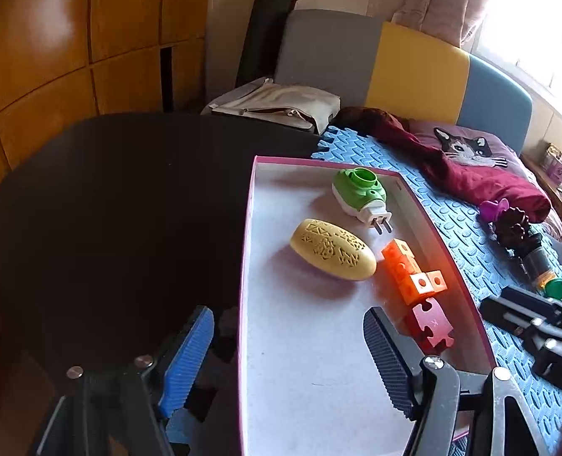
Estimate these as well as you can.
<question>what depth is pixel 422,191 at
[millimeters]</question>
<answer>343 mm.</answer>
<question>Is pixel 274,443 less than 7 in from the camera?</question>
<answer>Yes.</answer>
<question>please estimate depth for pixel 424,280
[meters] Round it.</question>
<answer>0.19 m.</answer>
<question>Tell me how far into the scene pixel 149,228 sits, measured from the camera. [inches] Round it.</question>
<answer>10 in.</answer>
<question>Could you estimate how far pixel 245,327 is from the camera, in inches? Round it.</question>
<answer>7 in.</answer>
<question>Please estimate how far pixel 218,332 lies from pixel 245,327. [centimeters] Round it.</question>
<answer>2 cm.</answer>
